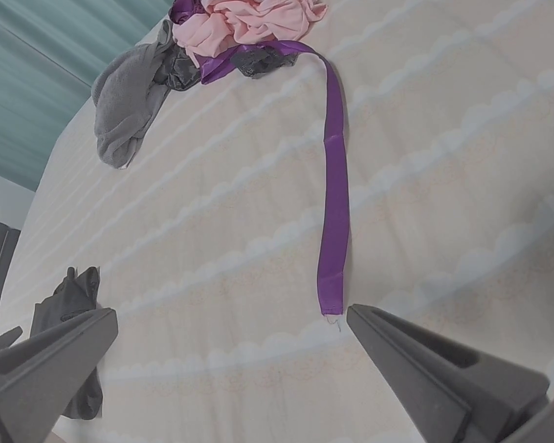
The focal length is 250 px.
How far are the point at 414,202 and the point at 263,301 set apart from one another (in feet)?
0.406

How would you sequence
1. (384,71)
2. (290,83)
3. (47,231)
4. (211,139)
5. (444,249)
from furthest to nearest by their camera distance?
(47,231), (211,139), (290,83), (384,71), (444,249)

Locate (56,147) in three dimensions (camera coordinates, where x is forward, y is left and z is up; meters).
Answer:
(1.117, 1.311, 0.418)

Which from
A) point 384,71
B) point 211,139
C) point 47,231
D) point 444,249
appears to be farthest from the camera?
point 47,231

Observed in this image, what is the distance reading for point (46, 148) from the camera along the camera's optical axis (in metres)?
1.607

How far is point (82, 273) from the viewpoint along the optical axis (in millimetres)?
321

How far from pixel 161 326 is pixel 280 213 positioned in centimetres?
16.2

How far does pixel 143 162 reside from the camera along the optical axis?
0.365 metres

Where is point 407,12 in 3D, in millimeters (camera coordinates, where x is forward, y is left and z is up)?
(199, -145, 203)

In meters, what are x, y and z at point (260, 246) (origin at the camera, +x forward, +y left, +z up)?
(0.206, 0.013, -0.020)

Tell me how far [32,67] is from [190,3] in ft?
5.819

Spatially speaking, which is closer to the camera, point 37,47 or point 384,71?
point 384,71

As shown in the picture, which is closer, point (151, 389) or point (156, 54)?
point (151, 389)

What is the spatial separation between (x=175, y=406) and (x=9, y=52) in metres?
2.118

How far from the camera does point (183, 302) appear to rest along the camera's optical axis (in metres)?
0.226

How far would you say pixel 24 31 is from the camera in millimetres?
770

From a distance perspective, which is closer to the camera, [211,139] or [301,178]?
[301,178]

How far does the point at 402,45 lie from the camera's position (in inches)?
7.62

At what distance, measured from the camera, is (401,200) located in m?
0.163

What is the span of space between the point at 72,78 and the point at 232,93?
1760 millimetres

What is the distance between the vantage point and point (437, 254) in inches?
5.59

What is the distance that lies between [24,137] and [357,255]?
102.78 inches

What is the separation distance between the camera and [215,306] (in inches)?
8.11
